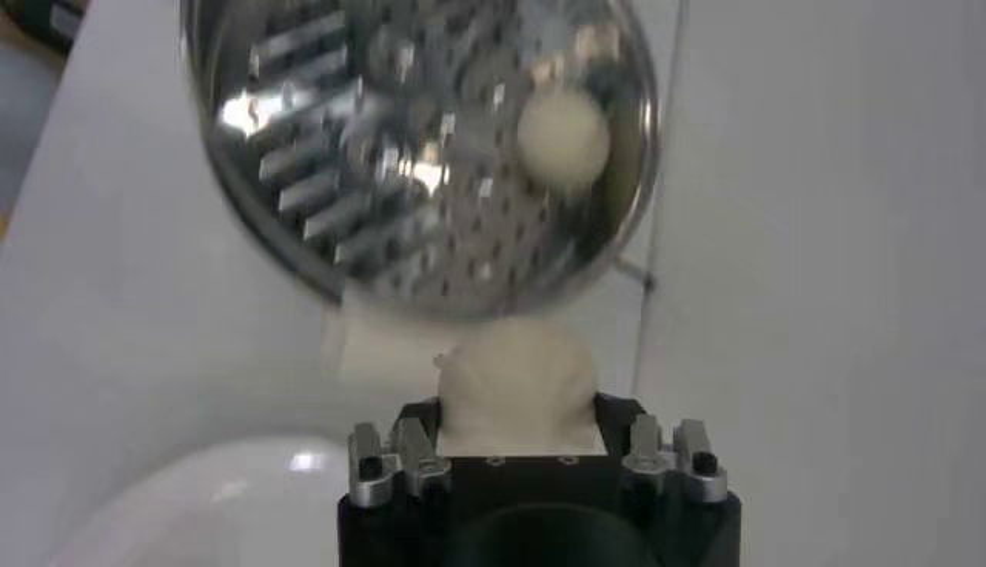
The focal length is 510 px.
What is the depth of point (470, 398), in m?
0.213
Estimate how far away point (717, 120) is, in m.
0.606
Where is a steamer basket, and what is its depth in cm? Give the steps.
Location: (421, 140)
Edges: (211, 161), (658, 161)
Size in the image = 658 - 211 = 447 px
Physical size ≈ 29.5 cm
Depth = focal length * physical size / size in the image = 510 * 29.5 / 447 = 33.7 cm
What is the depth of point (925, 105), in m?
0.407
